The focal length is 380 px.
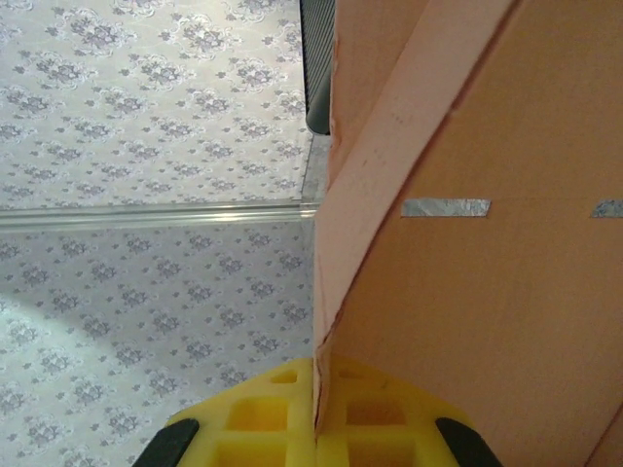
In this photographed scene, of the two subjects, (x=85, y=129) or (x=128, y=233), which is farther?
(x=128, y=233)

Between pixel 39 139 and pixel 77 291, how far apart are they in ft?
1.017

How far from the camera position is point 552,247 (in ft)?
0.345

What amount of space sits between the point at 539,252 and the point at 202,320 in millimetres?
741

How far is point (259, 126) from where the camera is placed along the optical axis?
0.646m

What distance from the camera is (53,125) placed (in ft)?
1.948

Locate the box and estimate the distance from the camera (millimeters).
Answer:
(467,272), 106 millimeters

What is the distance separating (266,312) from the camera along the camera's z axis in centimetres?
79.1

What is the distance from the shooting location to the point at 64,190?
2.441 feet

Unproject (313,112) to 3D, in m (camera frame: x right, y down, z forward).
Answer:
(0.001, -0.088, 0.275)

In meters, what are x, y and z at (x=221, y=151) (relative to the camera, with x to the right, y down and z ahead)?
(-0.167, -0.151, 0.695)

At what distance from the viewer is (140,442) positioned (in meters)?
0.662

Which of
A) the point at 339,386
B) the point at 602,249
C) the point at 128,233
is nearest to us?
the point at 339,386

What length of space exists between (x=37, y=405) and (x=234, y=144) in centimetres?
58.1

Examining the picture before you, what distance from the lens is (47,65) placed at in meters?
0.498

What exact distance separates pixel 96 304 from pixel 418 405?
2.730 feet

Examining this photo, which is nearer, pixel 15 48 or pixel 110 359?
pixel 15 48

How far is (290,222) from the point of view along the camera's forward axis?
890mm
